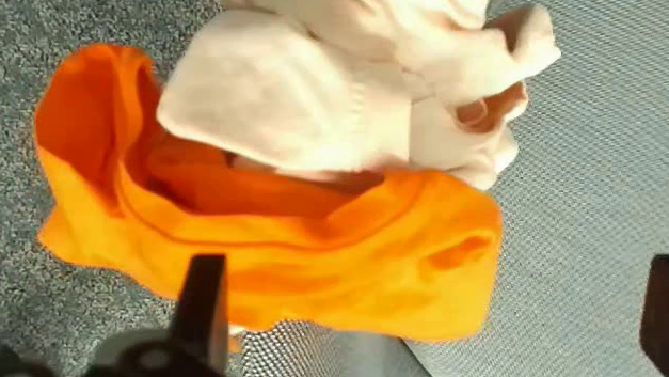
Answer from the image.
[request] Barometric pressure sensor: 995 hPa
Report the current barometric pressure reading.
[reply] The barometric pressure reading is 995 hPa.
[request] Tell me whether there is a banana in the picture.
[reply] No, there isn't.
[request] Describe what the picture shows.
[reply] A crumpled bright orange cloth item lies beside a pale cream one on a grey textured surface, with dark gripper parts at the edges of the view.
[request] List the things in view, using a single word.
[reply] Cloths
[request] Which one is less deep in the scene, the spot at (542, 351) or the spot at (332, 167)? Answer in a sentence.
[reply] Comparing the spot at (542, 351) with the spot at (332, 167), the nearer to the camera is the spot at (332, 167).
